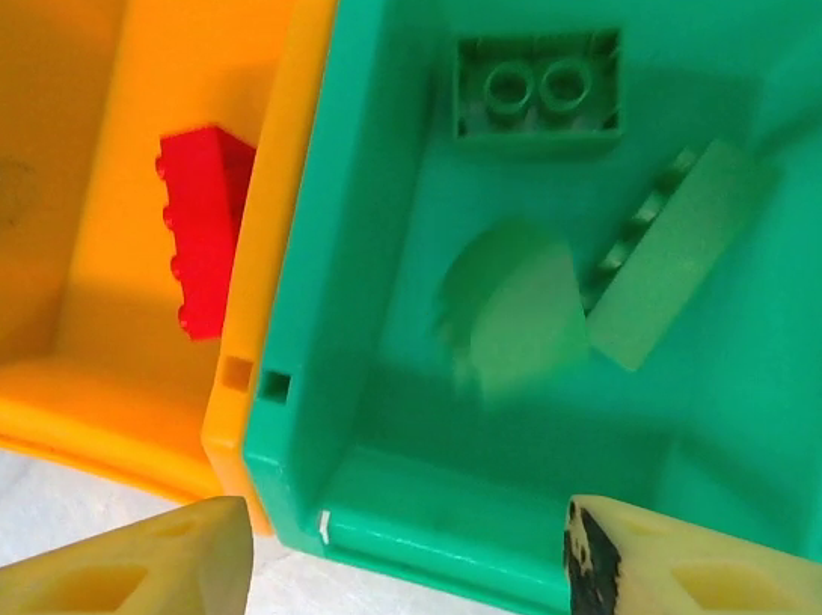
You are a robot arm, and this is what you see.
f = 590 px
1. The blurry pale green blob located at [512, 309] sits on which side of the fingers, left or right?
My answer: right.
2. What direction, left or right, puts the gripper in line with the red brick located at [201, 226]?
Left, that's it.
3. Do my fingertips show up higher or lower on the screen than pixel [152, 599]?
The fingertips are higher in the shot.
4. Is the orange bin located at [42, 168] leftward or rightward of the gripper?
Hmm, left.
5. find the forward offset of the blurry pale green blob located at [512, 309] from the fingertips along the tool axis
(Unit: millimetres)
81 mm forward.
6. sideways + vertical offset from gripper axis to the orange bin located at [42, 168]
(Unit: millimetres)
Move 120 mm left and 27 mm up.
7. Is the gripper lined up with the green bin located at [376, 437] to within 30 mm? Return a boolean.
False
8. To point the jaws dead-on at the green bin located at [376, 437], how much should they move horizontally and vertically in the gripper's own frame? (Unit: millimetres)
It's 9 mm left and 56 mm down.
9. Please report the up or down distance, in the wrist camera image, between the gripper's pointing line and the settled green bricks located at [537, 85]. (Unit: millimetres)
54 mm up in the tool frame.
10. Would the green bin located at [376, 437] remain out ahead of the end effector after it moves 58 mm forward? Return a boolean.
True
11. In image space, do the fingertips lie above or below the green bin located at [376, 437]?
In the photo, the fingertips are below the green bin located at [376, 437].
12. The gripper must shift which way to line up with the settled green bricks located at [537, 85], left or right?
Right, as far as I can tell.
